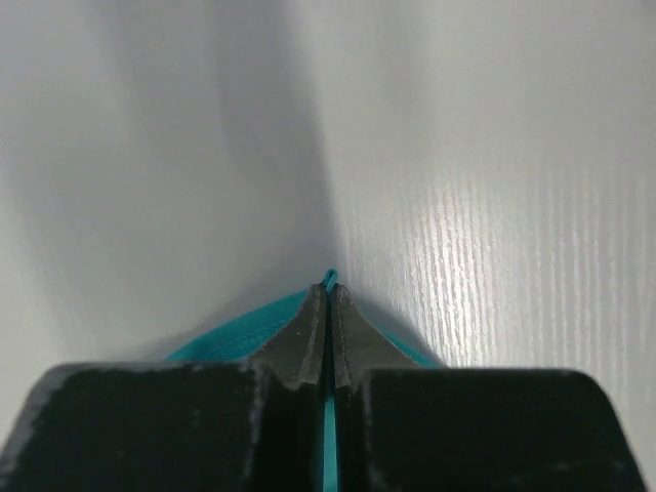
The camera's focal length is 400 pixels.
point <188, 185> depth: 17 centimeters
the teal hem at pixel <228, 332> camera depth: 18 centimeters
